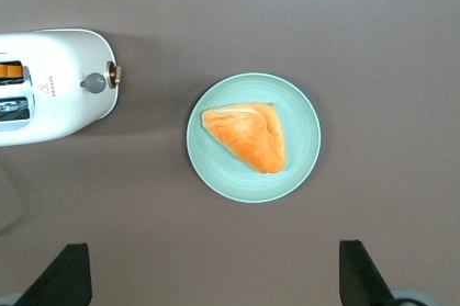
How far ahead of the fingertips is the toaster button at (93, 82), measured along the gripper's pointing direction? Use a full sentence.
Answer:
Ignoring sideways offset, the toaster button at (93, 82) is ahead of the fingertips along the gripper's axis by 0.350 meters.
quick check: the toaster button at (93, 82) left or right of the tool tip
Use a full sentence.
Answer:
Relative to the gripper, the toaster button at (93, 82) is on the left.
